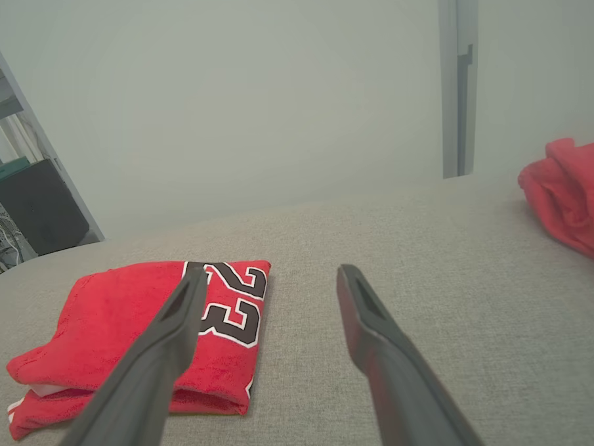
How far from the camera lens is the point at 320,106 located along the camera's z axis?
2.395 ft

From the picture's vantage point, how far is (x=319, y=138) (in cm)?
76.0

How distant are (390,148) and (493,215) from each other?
17.12 inches

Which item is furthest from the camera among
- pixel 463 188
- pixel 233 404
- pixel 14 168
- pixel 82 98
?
pixel 14 168

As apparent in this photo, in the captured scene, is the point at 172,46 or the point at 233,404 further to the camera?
the point at 172,46

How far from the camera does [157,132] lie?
30.79 inches

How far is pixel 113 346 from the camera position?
0.768 ft

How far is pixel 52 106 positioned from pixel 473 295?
0.973 m

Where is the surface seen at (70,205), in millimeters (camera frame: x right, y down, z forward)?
(-1322, -107, 1776)

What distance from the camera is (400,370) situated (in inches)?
2.71

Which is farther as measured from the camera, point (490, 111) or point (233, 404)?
point (490, 111)

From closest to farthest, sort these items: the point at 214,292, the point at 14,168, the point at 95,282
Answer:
1. the point at 214,292
2. the point at 95,282
3. the point at 14,168

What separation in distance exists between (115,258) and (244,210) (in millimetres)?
426

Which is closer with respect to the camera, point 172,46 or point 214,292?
point 214,292

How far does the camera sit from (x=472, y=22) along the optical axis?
25.34 inches

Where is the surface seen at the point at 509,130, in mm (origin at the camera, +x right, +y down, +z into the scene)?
(444, -193, 726)

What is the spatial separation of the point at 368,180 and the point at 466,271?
538 millimetres

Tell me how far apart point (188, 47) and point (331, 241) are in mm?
580

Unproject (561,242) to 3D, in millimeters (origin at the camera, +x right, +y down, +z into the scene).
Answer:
(227, 17, 292)

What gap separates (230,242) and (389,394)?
36.9 centimetres

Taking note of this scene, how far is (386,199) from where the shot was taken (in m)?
0.450

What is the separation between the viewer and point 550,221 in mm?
302

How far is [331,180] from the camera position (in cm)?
80.6
